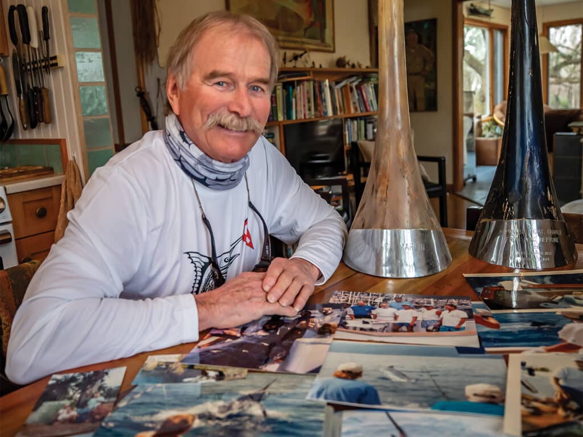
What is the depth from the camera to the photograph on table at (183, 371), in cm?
70.6
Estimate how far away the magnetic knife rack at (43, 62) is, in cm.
254.3
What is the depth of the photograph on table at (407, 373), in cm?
65.7
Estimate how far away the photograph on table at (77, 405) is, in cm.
65.0
